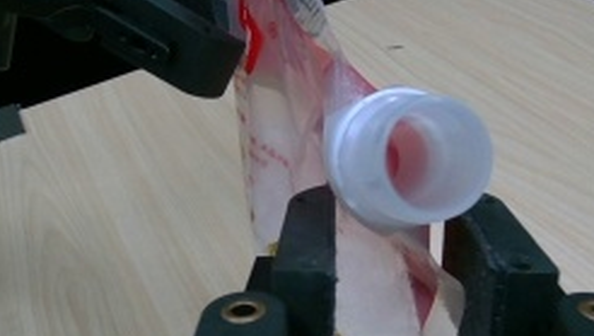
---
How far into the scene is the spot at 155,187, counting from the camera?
366mm.
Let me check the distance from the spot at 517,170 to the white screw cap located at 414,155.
291mm.
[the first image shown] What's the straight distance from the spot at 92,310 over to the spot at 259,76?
199mm.
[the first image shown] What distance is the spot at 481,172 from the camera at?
79mm.
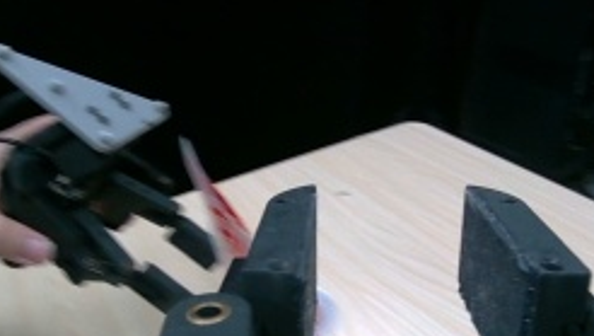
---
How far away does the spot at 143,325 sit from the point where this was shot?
444mm.
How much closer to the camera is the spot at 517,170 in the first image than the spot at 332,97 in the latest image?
1273mm.
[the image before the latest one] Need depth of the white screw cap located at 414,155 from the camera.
80mm.
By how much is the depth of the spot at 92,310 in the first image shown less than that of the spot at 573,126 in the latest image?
1365mm.
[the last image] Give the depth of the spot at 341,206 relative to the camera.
584mm.
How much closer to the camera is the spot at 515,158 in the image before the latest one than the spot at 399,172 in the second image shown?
297mm.
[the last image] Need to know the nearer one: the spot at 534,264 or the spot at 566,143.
The spot at 534,264.
